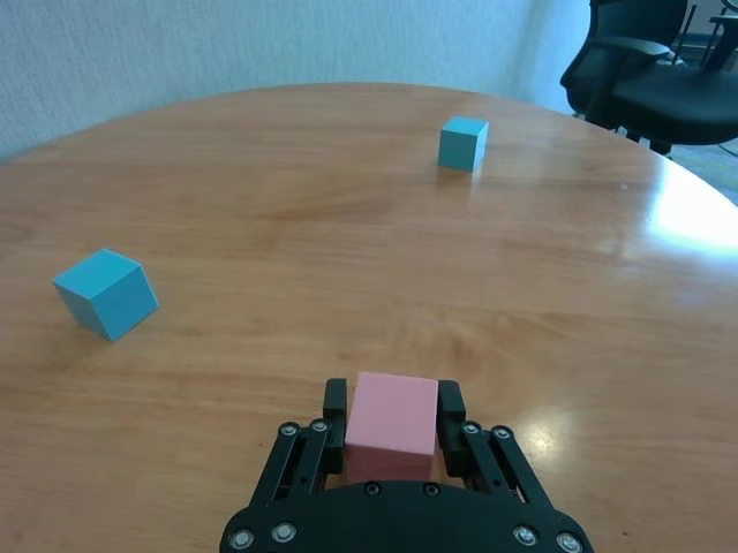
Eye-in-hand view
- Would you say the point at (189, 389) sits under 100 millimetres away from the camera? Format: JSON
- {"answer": false}
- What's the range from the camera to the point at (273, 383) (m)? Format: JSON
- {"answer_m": 0.206}
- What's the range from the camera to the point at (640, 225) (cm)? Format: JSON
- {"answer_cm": 29.7}
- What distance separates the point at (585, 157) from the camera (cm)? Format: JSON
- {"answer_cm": 37.6}
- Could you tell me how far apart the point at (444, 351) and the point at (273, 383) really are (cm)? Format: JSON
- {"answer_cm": 8.2}
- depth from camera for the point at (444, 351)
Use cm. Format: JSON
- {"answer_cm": 21.8}
